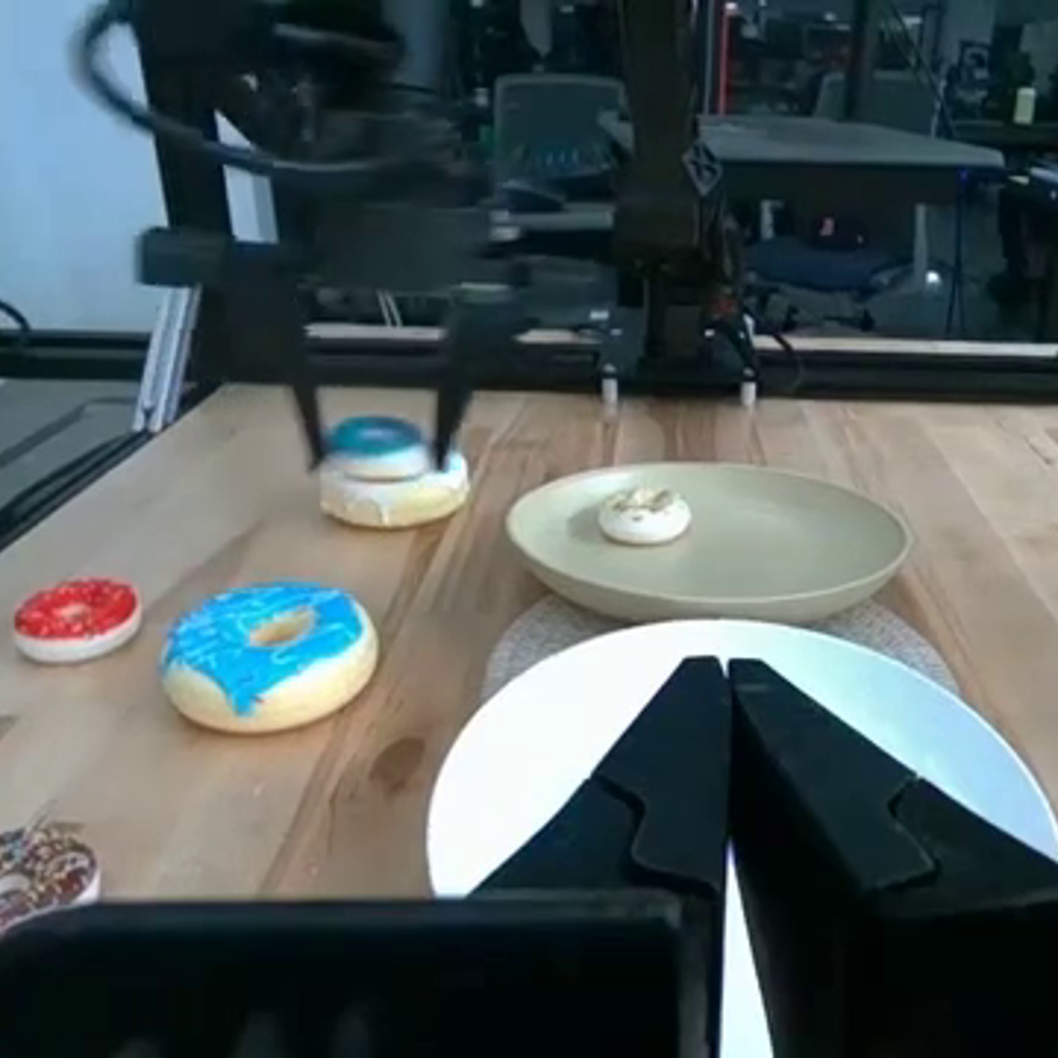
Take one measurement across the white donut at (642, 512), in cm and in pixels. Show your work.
Actual size ≈ 4.8 cm
Edges: (598, 517), (689, 517)
Size in pixels = 689 − 598 = 91 px
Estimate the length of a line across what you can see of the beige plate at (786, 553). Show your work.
Actual size ≈ 19.0 cm
Edges: (512, 538), (909, 546)
Size in pixels = √((909 − 512)² + (546 − 538)²) = 397 px
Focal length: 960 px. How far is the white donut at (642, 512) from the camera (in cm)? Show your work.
Distance = focal length × actual size / size in pixels = 960 × 4.8 / 91 = 50.6 cm
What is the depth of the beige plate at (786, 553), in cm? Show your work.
Distance = focal length × actual size / size in pixels = 960 × 19.0 / 397 = 45.9 cm
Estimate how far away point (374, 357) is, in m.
0.786
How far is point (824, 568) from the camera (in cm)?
47.1
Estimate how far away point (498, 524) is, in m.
0.543
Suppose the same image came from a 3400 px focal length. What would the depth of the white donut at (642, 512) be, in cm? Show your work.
Distance = focal length × actual size / size in pixels = 3400 × 4.8 / 91 = 179.3 cm
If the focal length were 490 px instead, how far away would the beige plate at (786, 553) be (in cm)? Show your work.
Distance = focal length × actual size / size in pixels = 490 × 19.0 / 397 = 23.5 cm
